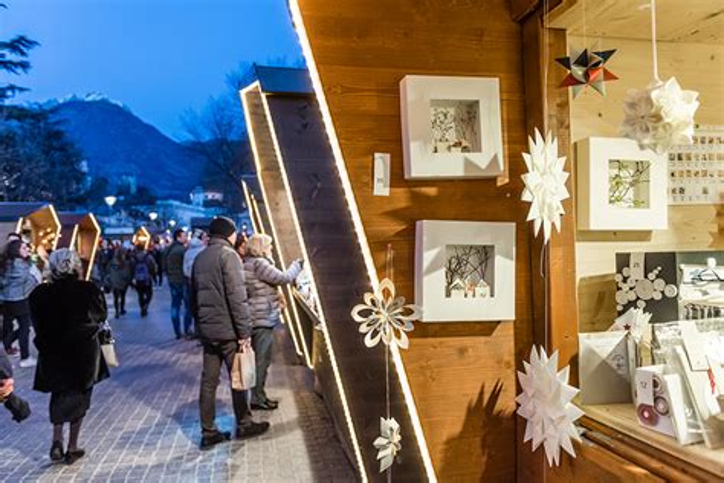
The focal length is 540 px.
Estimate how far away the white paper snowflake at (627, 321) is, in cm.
218.6
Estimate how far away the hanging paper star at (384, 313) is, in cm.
216.6
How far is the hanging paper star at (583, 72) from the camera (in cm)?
197.2
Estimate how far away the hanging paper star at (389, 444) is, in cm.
231.4
